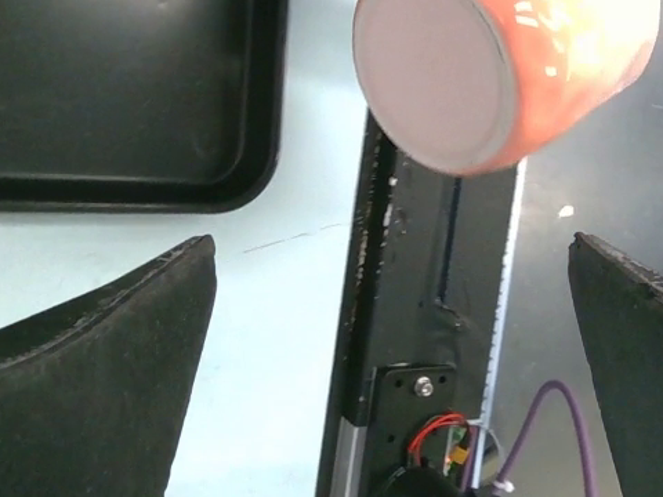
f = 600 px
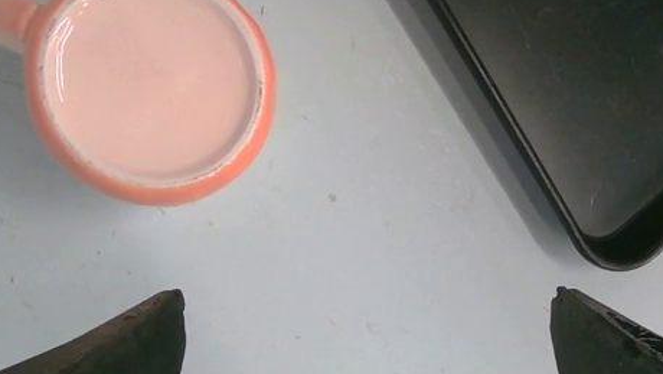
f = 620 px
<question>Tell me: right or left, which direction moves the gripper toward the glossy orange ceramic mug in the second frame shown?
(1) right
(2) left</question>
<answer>2</answer>
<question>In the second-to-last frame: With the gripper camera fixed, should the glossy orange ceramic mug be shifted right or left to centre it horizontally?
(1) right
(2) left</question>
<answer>2</answer>
